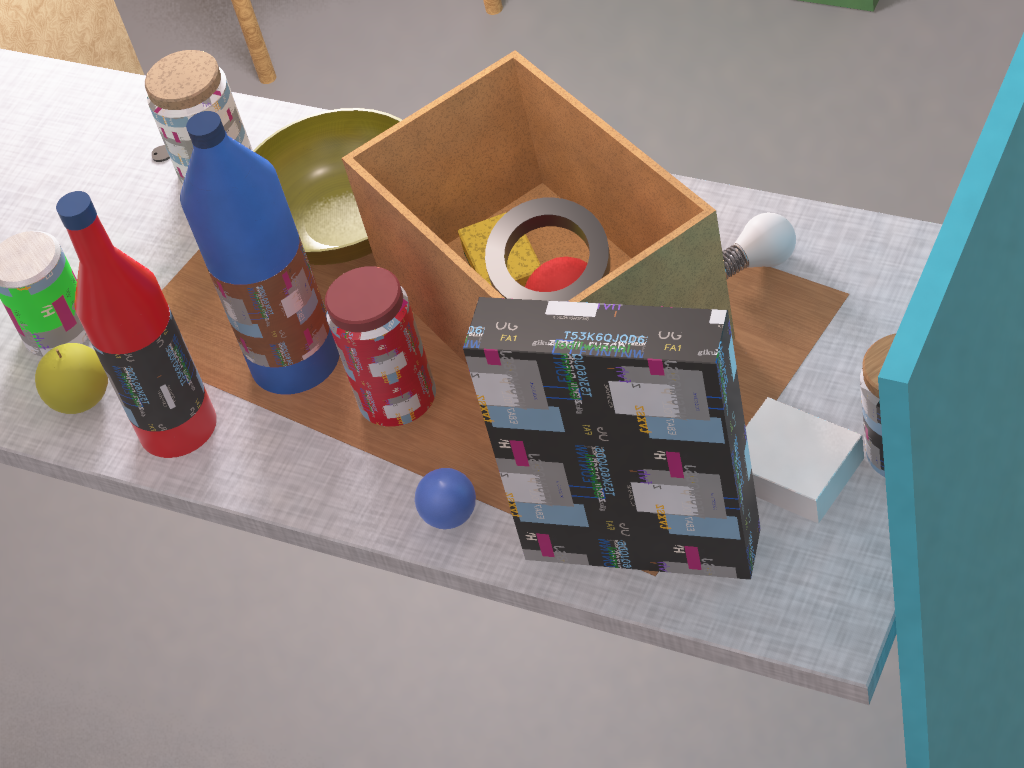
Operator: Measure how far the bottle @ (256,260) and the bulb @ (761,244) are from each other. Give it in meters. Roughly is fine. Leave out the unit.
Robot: 0.5
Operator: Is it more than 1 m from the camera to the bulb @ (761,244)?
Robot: yes
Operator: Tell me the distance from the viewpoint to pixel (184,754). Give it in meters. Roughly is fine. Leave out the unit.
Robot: 2.6
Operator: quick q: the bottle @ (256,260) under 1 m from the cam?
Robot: no
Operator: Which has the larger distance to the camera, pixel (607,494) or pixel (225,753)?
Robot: pixel (225,753)
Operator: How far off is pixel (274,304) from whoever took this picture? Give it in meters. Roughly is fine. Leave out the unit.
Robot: 1.9
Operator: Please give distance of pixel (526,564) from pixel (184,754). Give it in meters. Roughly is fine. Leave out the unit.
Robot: 0.9
